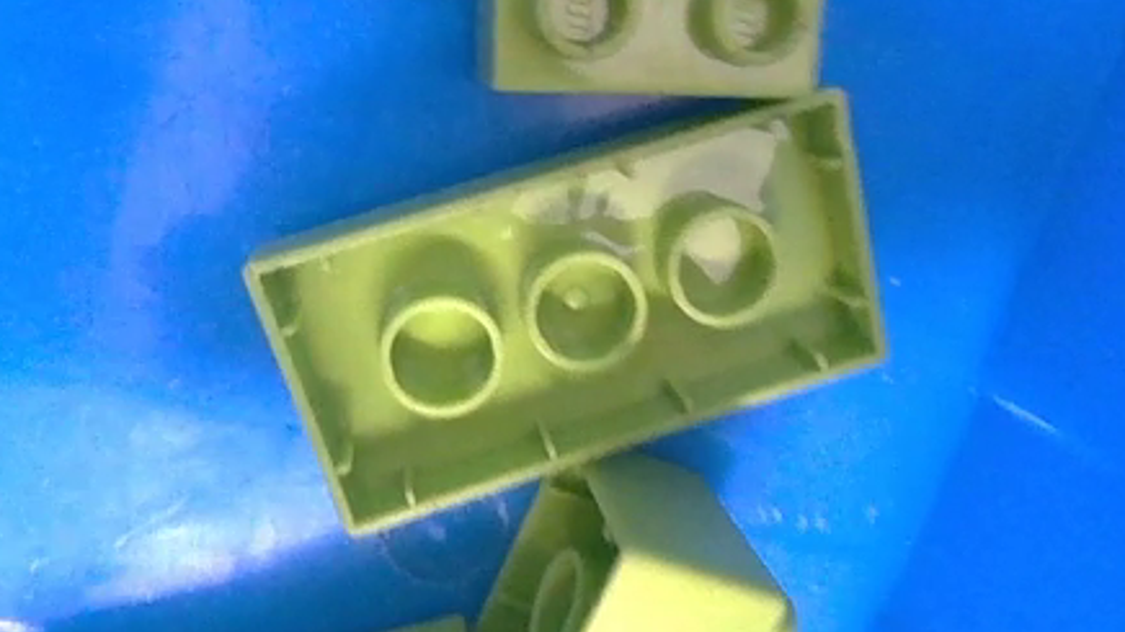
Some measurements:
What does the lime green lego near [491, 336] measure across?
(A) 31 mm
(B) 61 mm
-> (A)
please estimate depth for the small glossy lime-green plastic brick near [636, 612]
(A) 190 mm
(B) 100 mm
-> (B)
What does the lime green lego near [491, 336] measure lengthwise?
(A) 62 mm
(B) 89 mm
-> (A)
